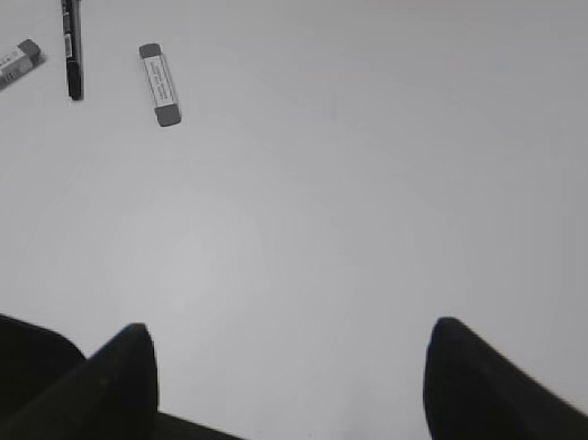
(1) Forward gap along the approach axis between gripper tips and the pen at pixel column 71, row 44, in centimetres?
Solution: Approx. 32.7 centimetres.
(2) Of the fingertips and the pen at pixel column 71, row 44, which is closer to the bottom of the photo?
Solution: The fingertips.
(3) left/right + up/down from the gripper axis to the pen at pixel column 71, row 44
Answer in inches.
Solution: 6.0 inches left, then 1.7 inches up.
